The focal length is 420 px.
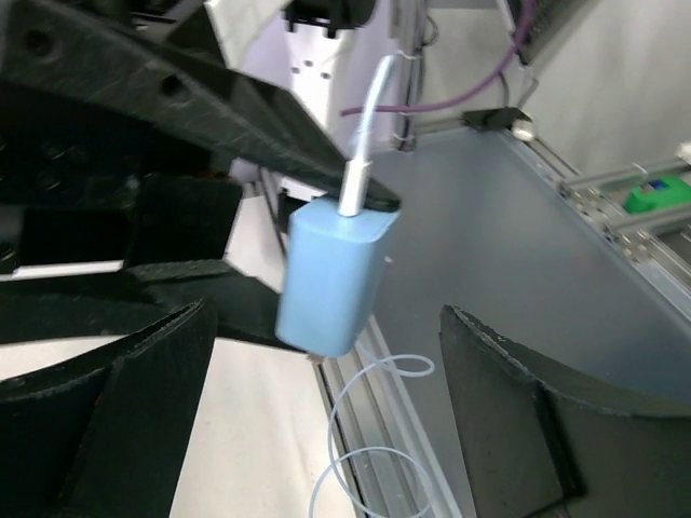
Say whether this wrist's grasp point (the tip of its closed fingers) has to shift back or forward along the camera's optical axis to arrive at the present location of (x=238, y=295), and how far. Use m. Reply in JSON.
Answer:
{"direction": "forward", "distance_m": 0.022}

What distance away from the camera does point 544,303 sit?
60.3 centimetres

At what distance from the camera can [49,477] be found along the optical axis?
0.218ft

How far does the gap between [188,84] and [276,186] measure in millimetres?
678

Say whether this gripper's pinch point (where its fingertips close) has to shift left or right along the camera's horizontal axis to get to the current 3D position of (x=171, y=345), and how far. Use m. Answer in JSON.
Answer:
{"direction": "left", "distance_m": 0.040}

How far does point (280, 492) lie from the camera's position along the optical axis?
44.4 cm

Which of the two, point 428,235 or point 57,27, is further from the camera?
point 428,235

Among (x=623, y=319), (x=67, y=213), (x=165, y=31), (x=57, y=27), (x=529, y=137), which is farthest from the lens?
(x=529, y=137)

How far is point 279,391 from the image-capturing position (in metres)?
0.520

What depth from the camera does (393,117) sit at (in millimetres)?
836

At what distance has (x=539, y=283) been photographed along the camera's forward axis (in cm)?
62.8

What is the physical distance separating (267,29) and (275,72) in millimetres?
70

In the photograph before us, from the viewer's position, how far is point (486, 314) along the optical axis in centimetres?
59.1

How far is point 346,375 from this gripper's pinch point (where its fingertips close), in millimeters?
404

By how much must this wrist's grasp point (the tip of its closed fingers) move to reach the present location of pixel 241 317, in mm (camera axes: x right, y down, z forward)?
(-32, 3, 8)

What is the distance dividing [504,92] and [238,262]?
0.724 meters

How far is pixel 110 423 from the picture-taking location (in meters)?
0.082

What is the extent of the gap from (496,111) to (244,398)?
0.803 meters

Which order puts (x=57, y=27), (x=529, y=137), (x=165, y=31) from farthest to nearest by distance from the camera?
(x=529, y=137)
(x=165, y=31)
(x=57, y=27)

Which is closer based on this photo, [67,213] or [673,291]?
[67,213]

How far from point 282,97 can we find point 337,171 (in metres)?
0.054

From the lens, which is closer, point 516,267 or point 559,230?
point 516,267

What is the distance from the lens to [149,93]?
0.396ft

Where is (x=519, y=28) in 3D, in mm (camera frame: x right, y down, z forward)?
(226, -300, 538)

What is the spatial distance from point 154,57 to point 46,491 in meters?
0.108

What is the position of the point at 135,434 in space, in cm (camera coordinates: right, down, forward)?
(-4.6, 3.8, 9.2)

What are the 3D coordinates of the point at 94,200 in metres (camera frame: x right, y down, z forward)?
(-0.088, -0.022, 0.148)
